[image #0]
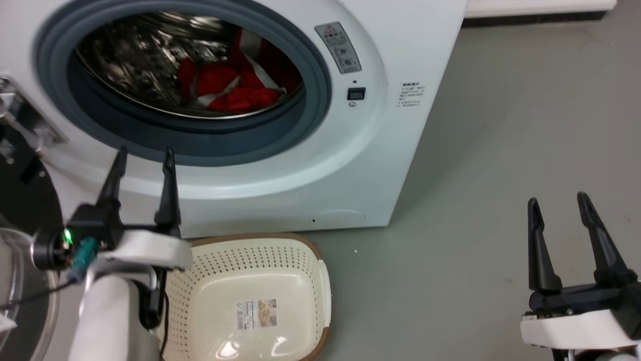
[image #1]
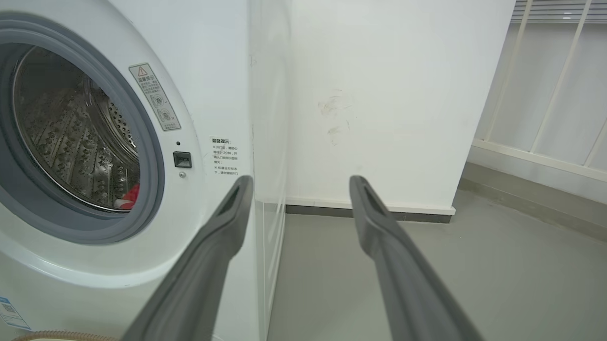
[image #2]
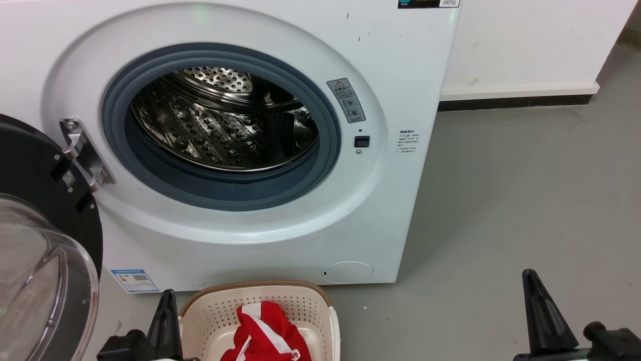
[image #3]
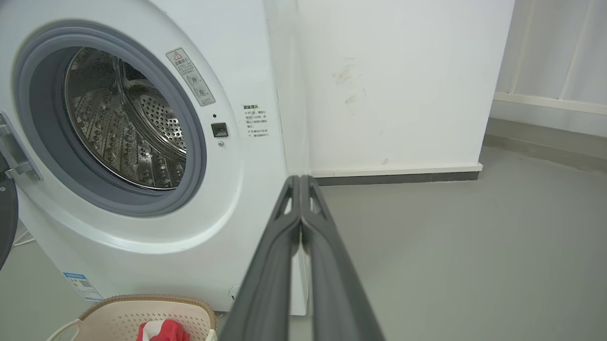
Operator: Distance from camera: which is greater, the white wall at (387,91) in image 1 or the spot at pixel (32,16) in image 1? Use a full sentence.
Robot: Looking at the white wall at (387,91) in image 1 and the spot at pixel (32,16) in image 1, the one further back is the white wall at (387,91) in image 1.
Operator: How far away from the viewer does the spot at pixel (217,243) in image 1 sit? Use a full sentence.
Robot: The depth of the spot at pixel (217,243) in image 1 is 78mm.
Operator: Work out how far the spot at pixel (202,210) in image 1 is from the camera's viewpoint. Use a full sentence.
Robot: The spot at pixel (202,210) in image 1 has a depth from the camera of 343mm.
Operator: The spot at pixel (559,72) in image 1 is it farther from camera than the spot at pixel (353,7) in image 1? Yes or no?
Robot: yes
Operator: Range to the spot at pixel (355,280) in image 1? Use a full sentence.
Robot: From the lens, the spot at pixel (355,280) in image 1 is about 755mm away.
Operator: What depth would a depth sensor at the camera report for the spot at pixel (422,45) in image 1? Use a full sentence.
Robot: The camera sees the spot at pixel (422,45) in image 1 at a depth of 780mm.
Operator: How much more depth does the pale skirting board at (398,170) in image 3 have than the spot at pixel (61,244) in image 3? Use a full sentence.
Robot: The depth of the pale skirting board at (398,170) in image 3 minus the depth of the spot at pixel (61,244) in image 3 comes out to 499mm.
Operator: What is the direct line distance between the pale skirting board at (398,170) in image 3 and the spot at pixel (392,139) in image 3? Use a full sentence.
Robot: The estimated distance from the spot at pixel (392,139) in image 3 to the pale skirting board at (398,170) in image 3 is 141mm.
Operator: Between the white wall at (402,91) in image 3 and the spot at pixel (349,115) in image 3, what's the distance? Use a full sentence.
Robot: Measured in 3D, the distance from the white wall at (402,91) in image 3 to the spot at pixel (349,115) in image 3 is 206mm.
